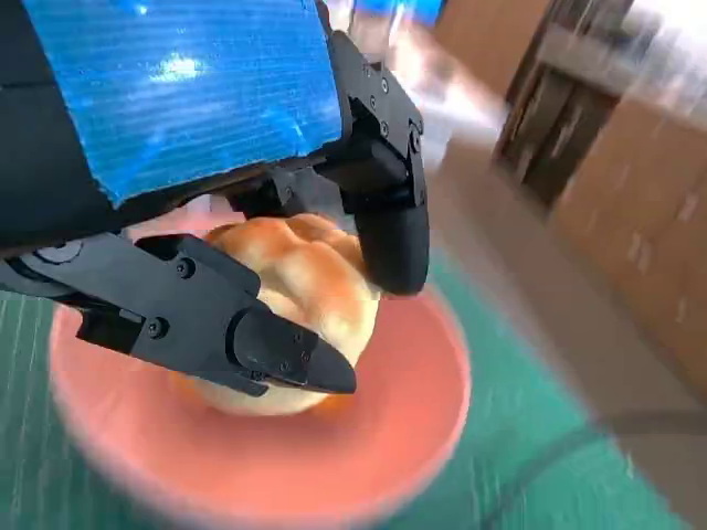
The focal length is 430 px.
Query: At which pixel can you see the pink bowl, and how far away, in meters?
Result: (420, 409), 0.223 m
